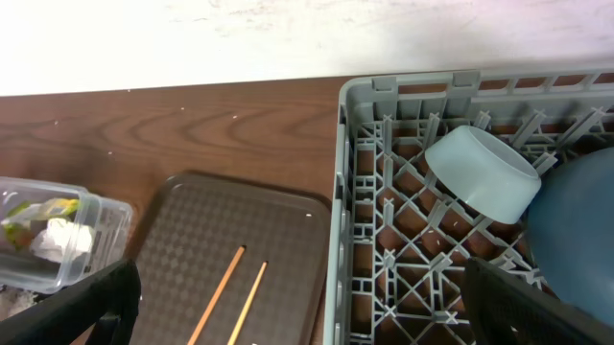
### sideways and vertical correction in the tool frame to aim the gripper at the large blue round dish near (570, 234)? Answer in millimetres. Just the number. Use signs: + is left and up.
-241, -98

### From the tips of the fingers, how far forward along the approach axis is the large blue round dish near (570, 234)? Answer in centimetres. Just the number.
16.1

